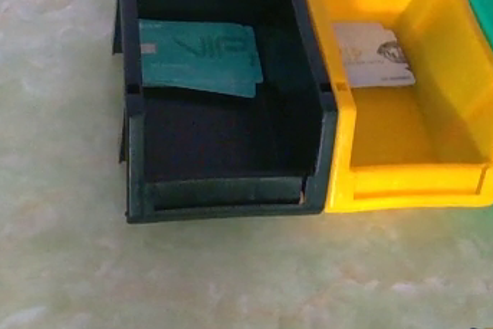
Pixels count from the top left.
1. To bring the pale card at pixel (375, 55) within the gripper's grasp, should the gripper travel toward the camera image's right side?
Yes
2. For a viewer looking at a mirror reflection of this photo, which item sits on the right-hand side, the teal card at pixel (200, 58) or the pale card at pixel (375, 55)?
The teal card
